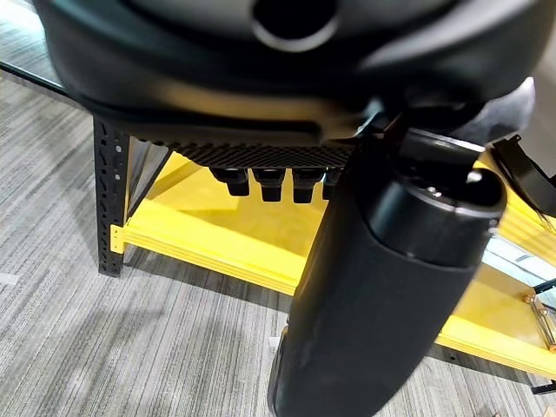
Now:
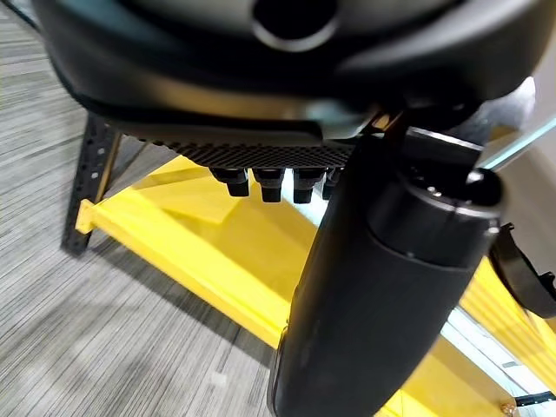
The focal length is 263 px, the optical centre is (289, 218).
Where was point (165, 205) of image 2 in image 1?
[181, 206]
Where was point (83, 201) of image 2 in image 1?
[111, 226]
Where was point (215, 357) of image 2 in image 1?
[266, 325]
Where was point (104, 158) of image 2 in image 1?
[122, 184]
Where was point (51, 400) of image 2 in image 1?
[148, 399]
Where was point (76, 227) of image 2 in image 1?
[112, 250]
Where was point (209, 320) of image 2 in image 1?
[251, 295]
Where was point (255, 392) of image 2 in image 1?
hidden
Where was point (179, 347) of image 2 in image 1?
[235, 325]
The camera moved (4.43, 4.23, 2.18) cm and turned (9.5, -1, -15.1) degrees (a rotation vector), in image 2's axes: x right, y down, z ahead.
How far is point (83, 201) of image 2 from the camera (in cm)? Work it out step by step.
Same point in image 1: (111, 226)
Lens distortion: small
Corrected for the turn = (111, 226) rotated by (-9.5, 1, 15.1) degrees = (115, 223)
Shift in x = 115 - 83 = 32 px
Pixels from centre = 115 - 289 = -174 px
Depth = (focal length * move right - pixels from centre * move ahead) / shift = (263 * 4.43 - (-174) * 2.18) / 32 = (1165.09 - (-379.32)) / 32 = 1544.41 / 32 = 48.3 cm
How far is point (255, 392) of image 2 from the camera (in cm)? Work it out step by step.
Same point in image 1: hidden, so can't triangulate
Depth by eye ≈ 68.0 cm
